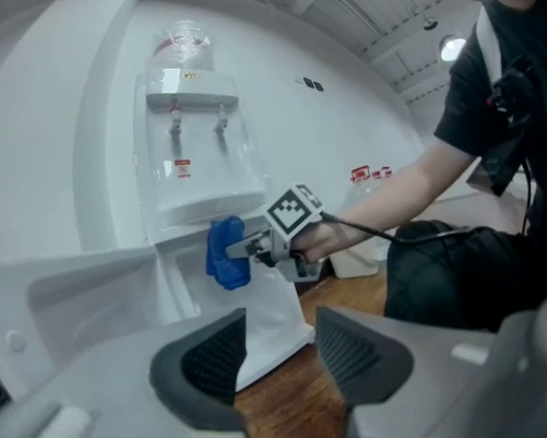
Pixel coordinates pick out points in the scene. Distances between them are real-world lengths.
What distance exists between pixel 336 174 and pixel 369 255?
602 millimetres

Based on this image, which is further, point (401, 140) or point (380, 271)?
point (401, 140)

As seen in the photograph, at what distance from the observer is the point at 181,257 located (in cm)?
32.3

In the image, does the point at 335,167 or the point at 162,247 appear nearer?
the point at 162,247

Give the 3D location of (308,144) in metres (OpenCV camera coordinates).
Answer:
(0.215, -0.462, 0.968)

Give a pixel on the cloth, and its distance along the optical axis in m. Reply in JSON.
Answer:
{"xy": [226, 255], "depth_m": 0.313}

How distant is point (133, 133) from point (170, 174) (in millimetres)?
122

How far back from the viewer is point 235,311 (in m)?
0.083

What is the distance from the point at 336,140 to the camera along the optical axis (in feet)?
3.739

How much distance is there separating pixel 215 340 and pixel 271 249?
0.219m

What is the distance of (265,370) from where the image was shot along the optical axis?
0.316 m

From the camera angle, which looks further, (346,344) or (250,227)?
(250,227)

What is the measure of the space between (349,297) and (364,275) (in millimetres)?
171

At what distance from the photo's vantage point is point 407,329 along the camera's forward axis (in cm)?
4.8

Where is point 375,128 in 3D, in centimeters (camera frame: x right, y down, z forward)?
(115.9, -105.8, 159.9)

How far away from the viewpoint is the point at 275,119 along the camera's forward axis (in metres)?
0.873

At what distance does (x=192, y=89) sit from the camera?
1.126 ft

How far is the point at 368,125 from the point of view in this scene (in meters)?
1.521
